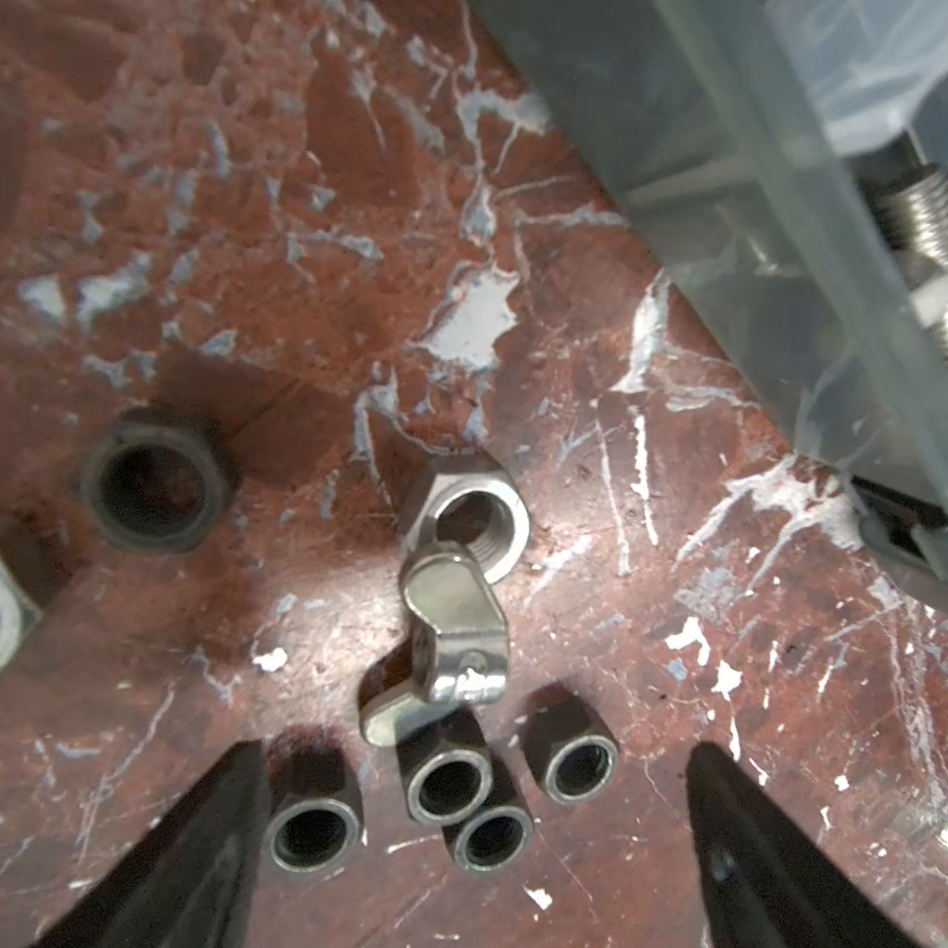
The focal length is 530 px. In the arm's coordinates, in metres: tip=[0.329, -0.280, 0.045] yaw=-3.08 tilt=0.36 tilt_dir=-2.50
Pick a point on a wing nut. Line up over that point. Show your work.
Wing nut: at (442, 648)
Going straight down, the gripper lands at: (454, 716)
Gap right in the image ≈ -0.002 m
Gap up in the image ≈ 0.014 m
Image right, in the arm's axes = (cos(yaw), sin(yaw)) = (cos(-3.08), sin(-3.08)) = (-0.998, -0.062)
Image up, in the arm's axes = (-sin(yaw), cos(yaw)) = (0.062, -0.998)
Move = gap right × image right + gap up × image up = -0.002 × (-0.998, -0.062) + 0.014 × (0.062, -0.998) = (0.003, -0.014) m
Goal = tip + move = (0.329, -0.280) + (0.003, -0.014) = (0.332, -0.294) m
Length of the move = √(0.003² + (-0.014)²) = 0.014 m
Lined up before the move (within 0.02 m)? 0.014 < 0.02, so yes
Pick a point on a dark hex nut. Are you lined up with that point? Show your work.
Dark hex nut: at (156, 484)
Going straight down, the gripper lands at: (454, 716)
Gap right in the image ≈ -0.051 m
Gap up in the image ≈ 0.046 m
Image right, in the arm's axes = (cos(yaw), sin(yaw)) = (cos(-3.08), sin(-3.08)) = (-0.998, -0.062)
Image up, in the arm's axes = (-sin(yaw), cos(yaw)) = (0.062, -0.998)
Move = gap right × image right + gap up × image up = -0.051 × (-0.998, -0.062) + 0.046 × (0.062, -0.998) = (0.054, -0.043) m
Goal = tip + move = (0.329, -0.280) + (0.054, -0.043) = (0.383, -0.323) m
Length of the move = √(0.054² + (-0.043)²) = 0.069 m
Lined up (within 0.02 m)? 0.069 ≥ 0.02, so no
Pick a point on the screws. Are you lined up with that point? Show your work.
Screws: at (935, 271)
Going straight down, the gripper lands at: (454, 716)
Gap right in the image ≈ 0.096 m
Gap up in the image ≈ 0.082 m
Image right, in the arm's axes = (cos(yaw), sin(yaw)) = (cos(-3.08), sin(-3.08)) = (-0.998, -0.062)
Image up, in the arm's axes = (-sin(yaw), cos(yaw)) = (0.062, -0.998)
Move = gap right × image right + gap up × image up = 0.096 × (-0.998, -0.062) + 0.082 × (0.062, -0.998) = (-0.091, -0.088) m
Goal = tip + move = (0.329, -0.280) + (-0.091, -0.088) = (0.238, -0.368) m
Length of the move = √((-0.091)² + (-0.088)²) = 0.127 m
Lined up (within 0.02 m)? 0.127 ≥ 0.02, so no
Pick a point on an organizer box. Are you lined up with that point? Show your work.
Organizer box: at (837, 329)
Going straight down, the gripper lands at: (454, 716)
Gap right in the image ≈ 0.053 m
Gap up in the image ≈ 0.072 m
Image right, in the arm's axes = (cos(yaw), sin(yaw)) = (cos(-3.08), sin(-3.08)) = (-0.998, -0.062)
Image up, in the arm's axes = (-sin(yaw), cos(yaw)) = (0.062, -0.998)
Move = gap right × image right + gap up × image up = 0.053 × (-0.998, -0.062) + 0.072 × (0.062, -0.998) = (-0.048, -0.075) m
Goal = tip + move = (0.329, -0.280) + (-0.048, -0.075) = (0.281, -0.355) m
Length of the move = √((-0.048)² + (-0.075)²) = 0.089 m
Lined up (within 0.02 m)? 0.089 ≥ 0.02, so no
